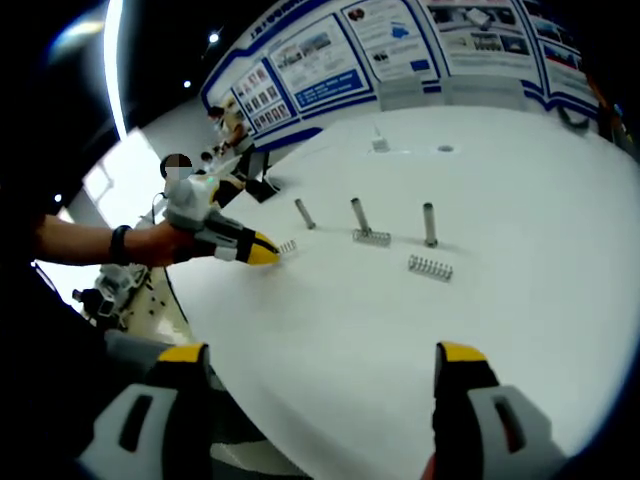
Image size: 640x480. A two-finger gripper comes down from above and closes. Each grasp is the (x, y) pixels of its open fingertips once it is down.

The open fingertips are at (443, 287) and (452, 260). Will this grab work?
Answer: Yes

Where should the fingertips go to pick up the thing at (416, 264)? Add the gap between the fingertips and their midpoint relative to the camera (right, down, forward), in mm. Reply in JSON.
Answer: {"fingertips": [[401, 259], [461, 276]], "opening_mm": 76, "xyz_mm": [118, 22, 211]}

